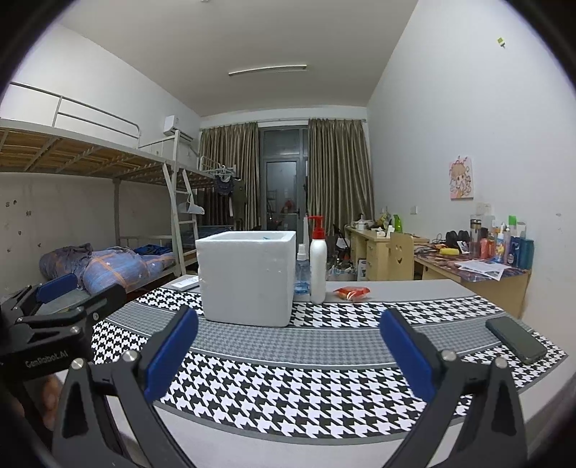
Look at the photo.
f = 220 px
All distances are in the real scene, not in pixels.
> So how far is point x=175, y=192 from point x=257, y=433?
2.15m.
> Can you measure point x=311, y=61 to point x=208, y=75?
1.55m.
> Check: point x=257, y=433 nearer than 0.07m to camera?
No.
> point x=311, y=61 vs point x=269, y=116, which is further away
Point x=269, y=116.
> depth check: point x=335, y=250 vs point x=143, y=249, which is farther
Point x=335, y=250.
> Between point x=208, y=75 and point x=175, y=192, which is further from where the shot was taken?
Point x=208, y=75.
